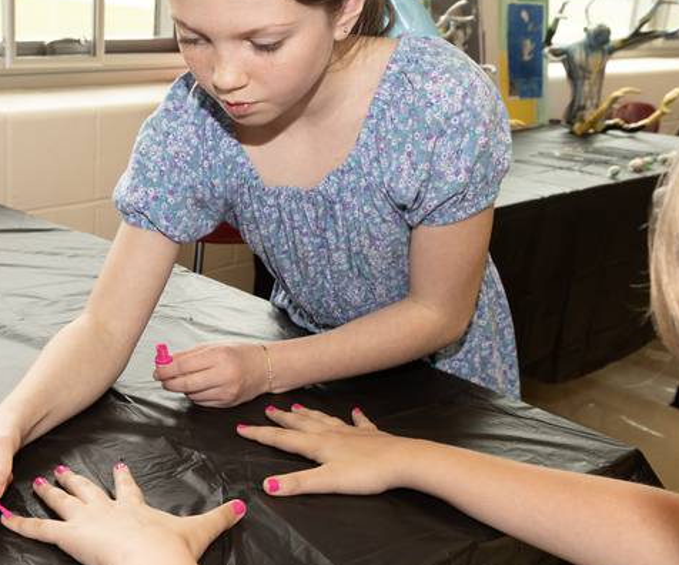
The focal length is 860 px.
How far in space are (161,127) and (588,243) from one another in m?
1.63

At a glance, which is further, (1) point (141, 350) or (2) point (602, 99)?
(2) point (602, 99)

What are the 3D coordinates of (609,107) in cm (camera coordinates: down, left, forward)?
(-60, -92, 301)

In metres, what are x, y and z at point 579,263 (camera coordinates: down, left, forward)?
(-0.05, -0.63, 2.32)

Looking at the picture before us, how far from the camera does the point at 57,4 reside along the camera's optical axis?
2093 millimetres

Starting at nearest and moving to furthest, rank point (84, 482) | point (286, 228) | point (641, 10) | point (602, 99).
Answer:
point (84, 482) < point (286, 228) < point (602, 99) < point (641, 10)

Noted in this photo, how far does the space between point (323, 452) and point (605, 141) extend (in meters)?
2.40

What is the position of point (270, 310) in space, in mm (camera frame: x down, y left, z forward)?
(36, 91, 1119)

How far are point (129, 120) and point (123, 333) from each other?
4.12 feet

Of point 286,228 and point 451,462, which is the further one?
point 286,228

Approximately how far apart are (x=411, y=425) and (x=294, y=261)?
28 centimetres

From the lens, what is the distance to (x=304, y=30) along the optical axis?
0.80m

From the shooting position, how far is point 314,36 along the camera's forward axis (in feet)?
2.68

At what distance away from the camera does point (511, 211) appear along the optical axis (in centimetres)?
195

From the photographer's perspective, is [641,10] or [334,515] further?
[641,10]

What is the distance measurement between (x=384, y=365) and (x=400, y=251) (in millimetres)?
145

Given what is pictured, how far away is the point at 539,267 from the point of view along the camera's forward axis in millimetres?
2149

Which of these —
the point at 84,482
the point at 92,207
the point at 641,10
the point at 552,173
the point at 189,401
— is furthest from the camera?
the point at 641,10

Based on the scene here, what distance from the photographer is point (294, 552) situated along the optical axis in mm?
625

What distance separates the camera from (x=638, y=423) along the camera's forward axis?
2.60 metres

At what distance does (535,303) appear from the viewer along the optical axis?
2195 millimetres

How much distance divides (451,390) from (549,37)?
2341mm

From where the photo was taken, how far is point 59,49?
6.93ft
